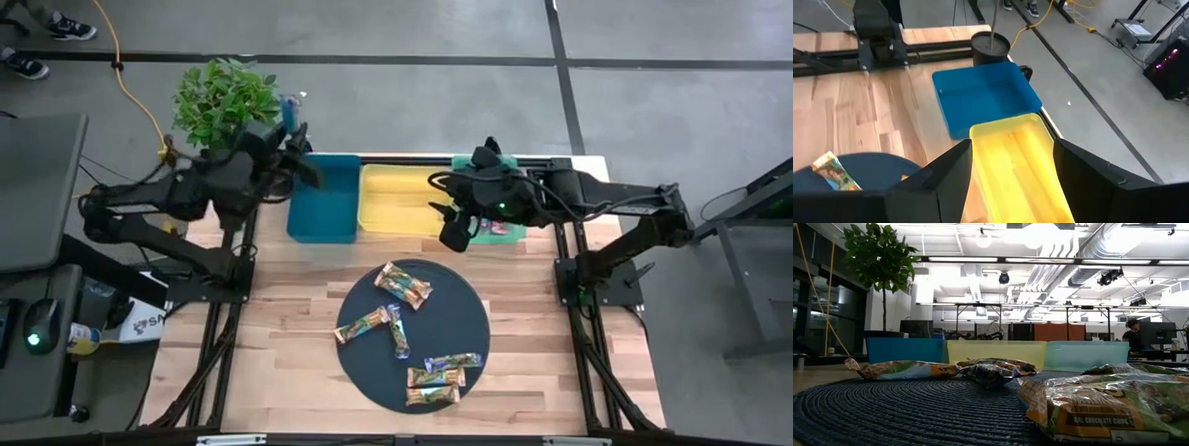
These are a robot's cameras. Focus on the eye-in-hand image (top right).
farther from viewpoint point column 913, row 61 vs point column 883, row 130: Point column 913, row 61
distance from camera to point column 1010, row 174: 47 centimeters
est. distance the yellow bin at column 1018, row 161 to point column 1053, row 19: 284 centimeters
camera-to-yellow bin at column 1018, row 161 distance: 49 centimeters
point column 1066, row 210 → point column 883, row 130 length: 46 centimeters
range point column 913, row 61 to point column 1083, row 119: 158 centimeters
